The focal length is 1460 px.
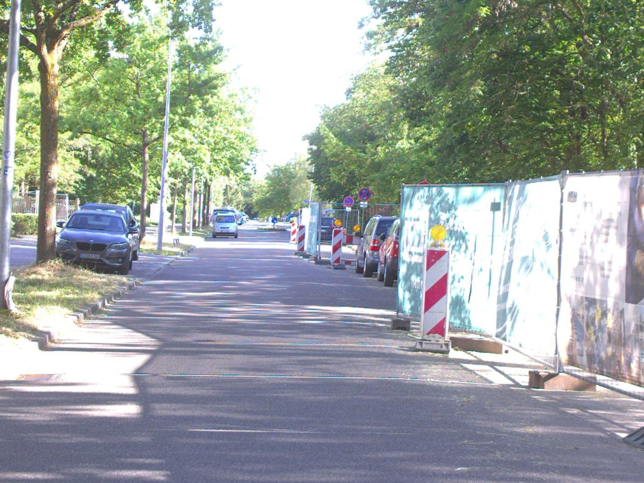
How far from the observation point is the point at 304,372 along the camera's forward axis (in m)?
14.2

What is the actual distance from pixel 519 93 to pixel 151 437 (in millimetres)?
25065

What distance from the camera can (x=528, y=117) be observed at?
35051mm

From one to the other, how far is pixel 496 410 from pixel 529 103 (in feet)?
76.5

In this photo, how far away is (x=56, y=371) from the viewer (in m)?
14.1

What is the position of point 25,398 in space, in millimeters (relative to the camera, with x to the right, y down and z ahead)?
(-2431, 1281, 11985)

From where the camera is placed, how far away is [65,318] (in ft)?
60.8

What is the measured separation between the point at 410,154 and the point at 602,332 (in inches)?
1674

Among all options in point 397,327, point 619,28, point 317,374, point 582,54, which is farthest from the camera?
point 582,54

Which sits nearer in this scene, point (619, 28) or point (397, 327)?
point (397, 327)

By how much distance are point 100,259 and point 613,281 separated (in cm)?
2235

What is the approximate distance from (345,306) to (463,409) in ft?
41.4

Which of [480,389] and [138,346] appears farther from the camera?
[138,346]

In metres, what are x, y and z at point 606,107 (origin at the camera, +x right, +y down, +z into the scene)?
(6.62, -3.10, 34.01)

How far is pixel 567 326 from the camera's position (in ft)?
45.0

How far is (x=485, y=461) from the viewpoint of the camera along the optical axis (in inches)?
366

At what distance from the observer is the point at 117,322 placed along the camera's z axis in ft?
65.5

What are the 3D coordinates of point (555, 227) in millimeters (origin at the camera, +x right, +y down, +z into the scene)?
(2294, -142, 14369)

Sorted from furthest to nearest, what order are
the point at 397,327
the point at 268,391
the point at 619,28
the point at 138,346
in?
1. the point at 619,28
2. the point at 397,327
3. the point at 138,346
4. the point at 268,391

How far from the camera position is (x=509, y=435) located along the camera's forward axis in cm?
1044

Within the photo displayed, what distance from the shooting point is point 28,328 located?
1687cm

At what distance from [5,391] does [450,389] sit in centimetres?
396
